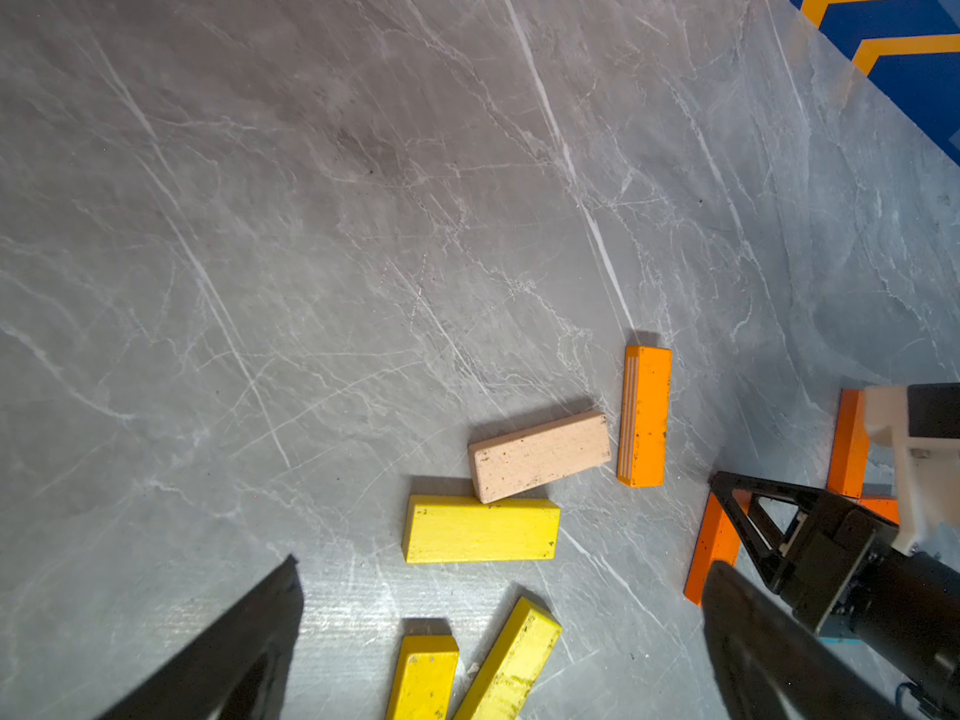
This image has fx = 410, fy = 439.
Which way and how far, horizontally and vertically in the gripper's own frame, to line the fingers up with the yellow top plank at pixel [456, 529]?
2.7 cm left and 8.9 cm down
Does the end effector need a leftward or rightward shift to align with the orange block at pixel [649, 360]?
right
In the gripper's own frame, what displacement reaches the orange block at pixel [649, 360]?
9.5 cm right, 3.6 cm down and 17.6 cm forward
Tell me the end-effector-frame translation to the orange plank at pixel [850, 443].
31.0 cm right, 14.2 cm down and 22.9 cm forward
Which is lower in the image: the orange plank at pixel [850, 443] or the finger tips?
The finger tips
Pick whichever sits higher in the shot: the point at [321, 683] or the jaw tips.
The jaw tips
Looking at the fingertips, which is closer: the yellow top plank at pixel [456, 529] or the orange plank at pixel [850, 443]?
yellow top plank
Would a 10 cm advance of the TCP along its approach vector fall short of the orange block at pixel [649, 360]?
Yes
